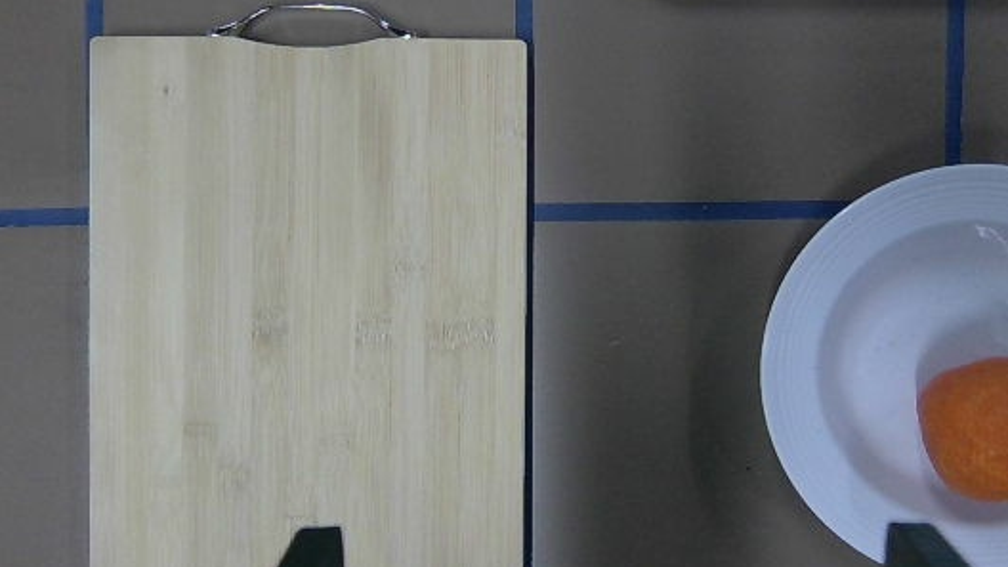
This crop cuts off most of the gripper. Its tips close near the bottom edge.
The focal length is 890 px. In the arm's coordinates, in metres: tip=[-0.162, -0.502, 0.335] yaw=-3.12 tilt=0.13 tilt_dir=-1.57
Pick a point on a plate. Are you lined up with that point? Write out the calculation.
Plate: pixel (955, 266)
Where the gripper would land: (564, 343)
Error right in the image ~ 0.217 m
Error up in the image ~ 0.039 m
Image right, in the arm's axes = (cos(yaw), sin(yaw)) = (cos(-3.12), sin(-3.12)) = (-1.000, -0.022)
Image up, in the arm's axes = (-sin(yaw), cos(yaw)) = (0.022, -1.000)
Move = error right * image right + error up * image up = 0.217 * (-1.000, -0.022) + 0.039 * (0.022, -1.000) = (-0.216, -0.044) m
New position = tip + move = (-0.162, -0.502) + (-0.216, -0.044) = (-0.378, -0.546) m
Length of the move = sqrt((-0.216)**2 + (-0.044)**2) = 0.220 m
Lined up (within 0.02 m)? 0.220 >= 0.02, so no
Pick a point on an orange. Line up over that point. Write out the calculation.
Orange: pixel (997, 417)
Where the gripper would land: (564, 343)
Error right in the image ~ 0.221 m
Error up in the image ~ -0.038 m
Image right, in the arm's axes = (cos(yaw), sin(yaw)) = (cos(-3.12), sin(-3.12)) = (-1.000, -0.022)
Image up, in the arm's axes = (-sin(yaw), cos(yaw)) = (0.022, -1.000)
Move = error right * image right + error up * image up = 0.221 * (-1.000, -0.022) + (-0.038) * (0.022, -1.000) = (-0.222, 0.033) m
New position = tip + move = (-0.162, -0.502) + (-0.222, 0.033) = (-0.384, -0.469) m
Length of the move = sqrt((-0.222)**2 + 0.033**2) = 0.224 m
Lined up already (within 0.02 m)? 0.224 >= 0.02, so no
